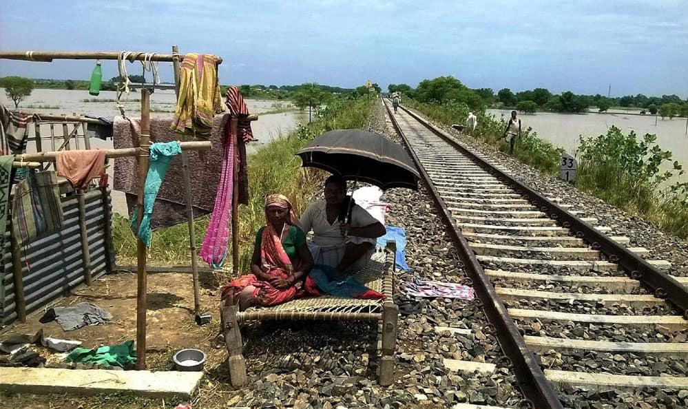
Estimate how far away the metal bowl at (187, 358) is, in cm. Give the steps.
Endpoints: (172, 359), (205, 359)
Real span ≈ 24.7 cm
Apparent span = 205 − 172 = 33 px
Focal length ≈ 500 px
Depth = focal length × real span / apparent span = 500 × 24.7 / 33 = 374.2 cm
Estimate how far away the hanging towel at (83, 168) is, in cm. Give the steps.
Endpoints: (55, 168), (104, 168)
Real span ≈ 32.2 cm
Apparent span = 104 − 55 = 49 px
Depth = focal length × real span / apparent span = 500 × 32.2 / 49 = 328.6 cm
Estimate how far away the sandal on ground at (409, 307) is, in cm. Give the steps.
Endpoints: (398, 308), (422, 305)
Real span ≈ 21.7 cm
Apparent span = √((422 − 398)² + (308 − 305)²) = 24 px
Depth = focal length × real span / apparent span = 500 × 21.7 / 24 = 452.1 cm
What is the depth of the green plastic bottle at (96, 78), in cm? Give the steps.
Endpoints: (99, 61), (93, 96)
Real span ≈ 26.5 cm
Apparent span = √((99 − 93)² + (96 − 61)²) = 36 px
Depth = focal length × real span / apparent span = 500 × 26.5 / 36 = 368.1 cm
